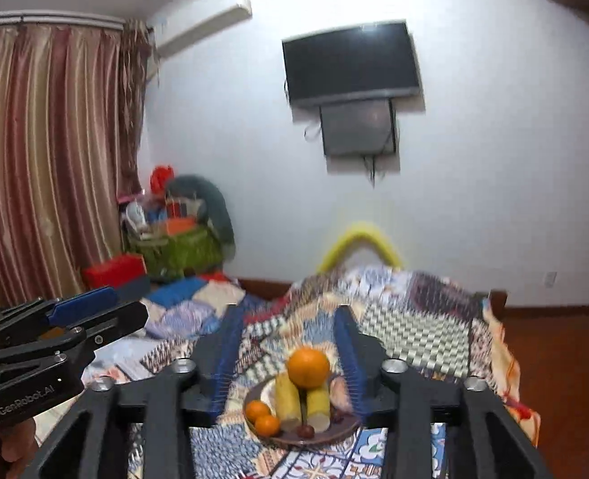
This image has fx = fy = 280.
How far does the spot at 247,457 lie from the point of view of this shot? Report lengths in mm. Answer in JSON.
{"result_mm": 293}
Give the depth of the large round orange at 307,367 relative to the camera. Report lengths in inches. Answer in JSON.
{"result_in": 15.0}
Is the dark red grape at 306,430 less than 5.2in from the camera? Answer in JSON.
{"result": false}
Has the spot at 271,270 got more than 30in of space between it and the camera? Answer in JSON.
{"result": true}
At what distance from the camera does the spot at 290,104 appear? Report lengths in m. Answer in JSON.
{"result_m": 1.503}
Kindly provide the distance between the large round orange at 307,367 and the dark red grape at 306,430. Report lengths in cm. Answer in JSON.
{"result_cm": 9.7}
